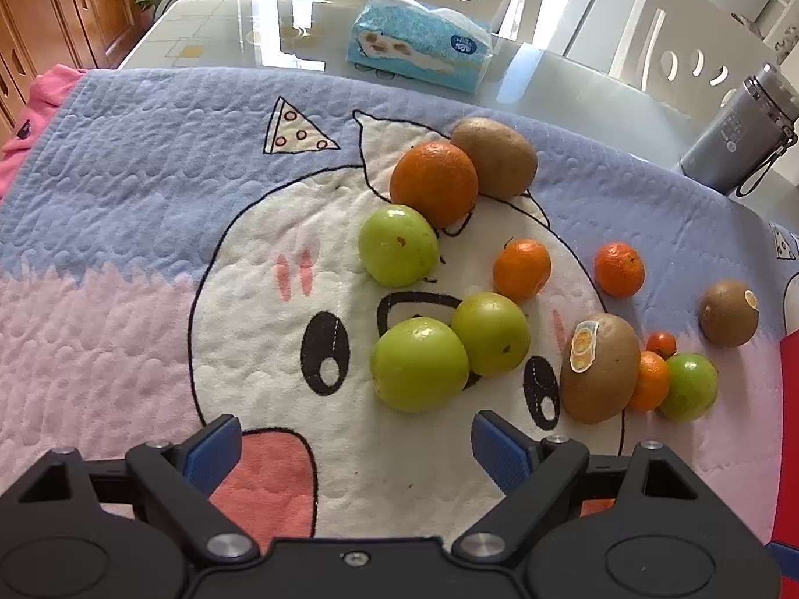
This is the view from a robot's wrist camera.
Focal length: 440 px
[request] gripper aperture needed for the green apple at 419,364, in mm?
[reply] roughly 49 millimetres
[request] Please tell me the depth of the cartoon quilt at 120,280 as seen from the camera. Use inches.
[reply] Looks like 9.6 inches.
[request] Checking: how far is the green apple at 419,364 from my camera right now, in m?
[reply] The depth is 0.209 metres.
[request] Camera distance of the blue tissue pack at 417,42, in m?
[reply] 0.343 metres or so.
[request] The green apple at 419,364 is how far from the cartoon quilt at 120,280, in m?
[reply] I'd say 0.187 metres.
